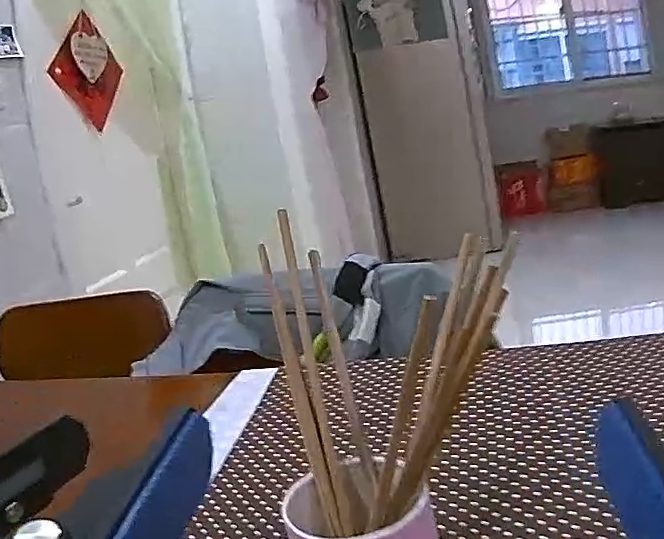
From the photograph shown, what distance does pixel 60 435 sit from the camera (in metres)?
0.154

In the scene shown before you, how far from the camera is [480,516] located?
42.1 centimetres

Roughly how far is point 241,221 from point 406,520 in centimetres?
219.6

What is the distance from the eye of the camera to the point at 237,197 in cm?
240.2

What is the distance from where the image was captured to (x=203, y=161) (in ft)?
7.610

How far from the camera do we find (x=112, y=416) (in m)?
0.727

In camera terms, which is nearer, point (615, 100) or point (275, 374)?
point (275, 374)

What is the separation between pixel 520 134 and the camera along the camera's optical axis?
443.7 centimetres

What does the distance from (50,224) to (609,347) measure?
54.17 inches

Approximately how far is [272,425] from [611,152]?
158.91 inches

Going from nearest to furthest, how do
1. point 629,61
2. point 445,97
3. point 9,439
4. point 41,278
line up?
point 9,439 → point 41,278 → point 445,97 → point 629,61

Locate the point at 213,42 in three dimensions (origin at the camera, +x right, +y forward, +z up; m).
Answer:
(-0.473, 2.255, 0.867)

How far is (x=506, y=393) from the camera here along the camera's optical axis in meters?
0.590

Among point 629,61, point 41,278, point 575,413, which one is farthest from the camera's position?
point 629,61

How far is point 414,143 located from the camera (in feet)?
11.889

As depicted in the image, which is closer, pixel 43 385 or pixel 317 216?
pixel 43 385

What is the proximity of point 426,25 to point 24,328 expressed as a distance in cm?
301.0

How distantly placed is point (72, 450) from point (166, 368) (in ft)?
2.466

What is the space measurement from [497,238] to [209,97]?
2076 mm

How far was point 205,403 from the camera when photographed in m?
0.716

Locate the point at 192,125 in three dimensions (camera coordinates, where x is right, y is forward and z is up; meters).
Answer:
(-0.541, 2.290, 0.543)

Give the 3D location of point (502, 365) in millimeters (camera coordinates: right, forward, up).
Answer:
(183, 650, -105)

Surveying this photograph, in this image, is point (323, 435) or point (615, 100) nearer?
point (323, 435)
